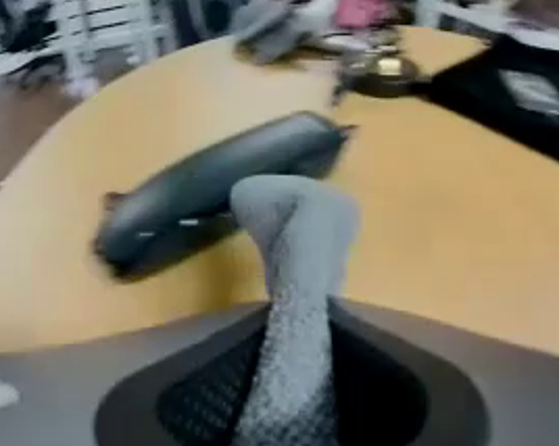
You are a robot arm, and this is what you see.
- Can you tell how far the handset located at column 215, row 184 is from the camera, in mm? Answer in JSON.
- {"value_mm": 199}
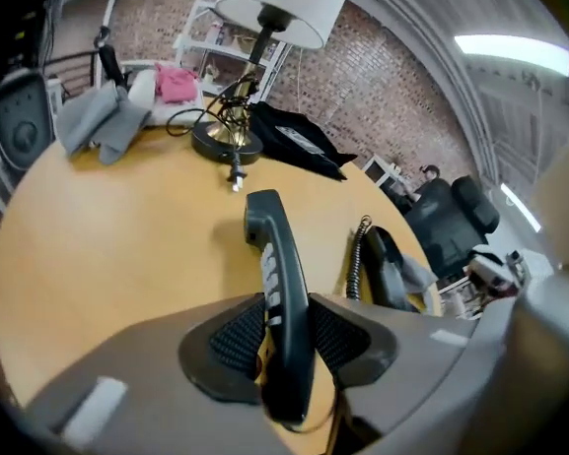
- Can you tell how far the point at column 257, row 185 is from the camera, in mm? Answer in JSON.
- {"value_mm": 218}
